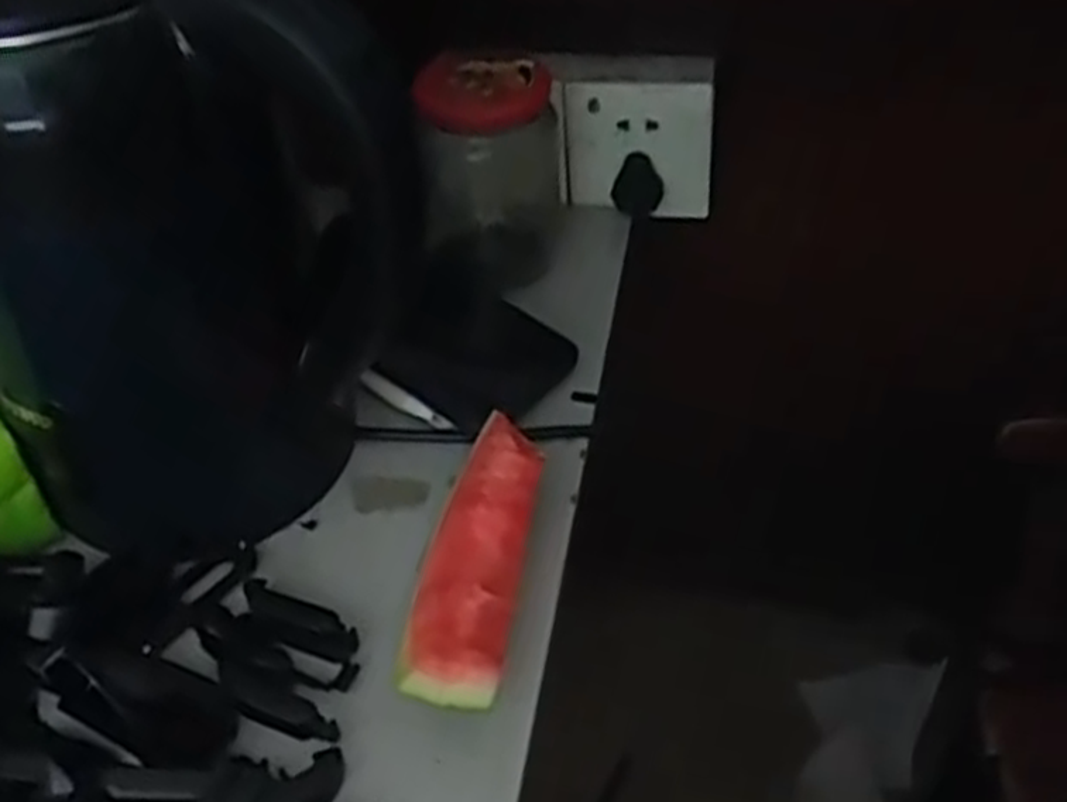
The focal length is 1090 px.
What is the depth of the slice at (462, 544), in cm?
45.0
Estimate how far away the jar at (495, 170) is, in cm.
59.8
